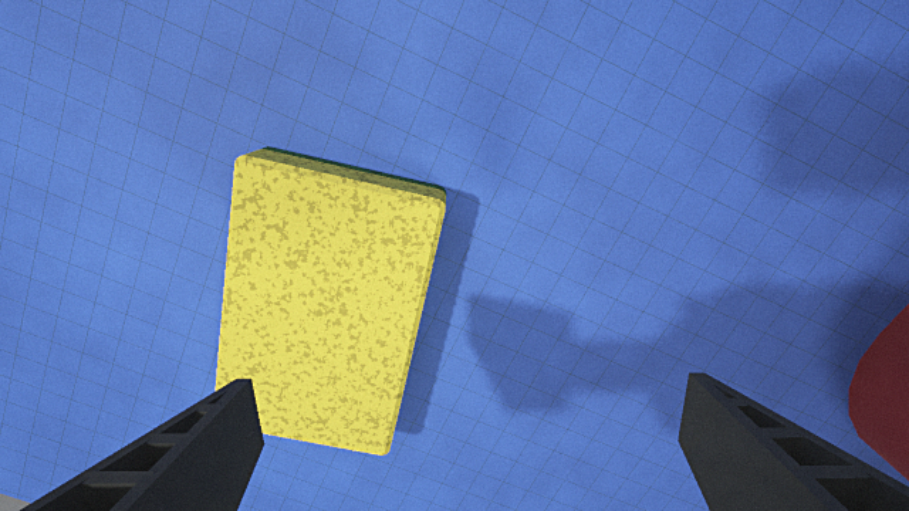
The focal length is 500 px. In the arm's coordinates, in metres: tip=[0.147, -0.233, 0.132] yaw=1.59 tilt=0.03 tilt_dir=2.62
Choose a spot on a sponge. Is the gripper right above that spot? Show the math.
Sponge: pixel (325, 294)
Going straight down, the gripper lands at: (462, 259)
Gap right in the image ≈ -0.049 m
Gap up in the image ≈ -0.003 m
Image right, in the arm's axes = (cos(yaw), sin(yaw)) = (cos(1.59), sin(1.59)) = (-0.019, 1.000)
Image up, in the arm's axes = (-sin(yaw), cos(yaw)) = (-1.000, -0.019)
Move = gap right × image right + gap up × image up = -0.049 × (-0.019, 1.000) + (-0.003) × (-1.000, -0.019) = (0.004, -0.049) m
Goal = tip + move = (0.147, -0.233) + (0.004, -0.049) = (0.151, -0.282) m
Length of the move = √(0.004² + (-0.049)²) = 0.049 m
Lined up (within 0.02 m)? 0.049 ≥ 0.02, so no
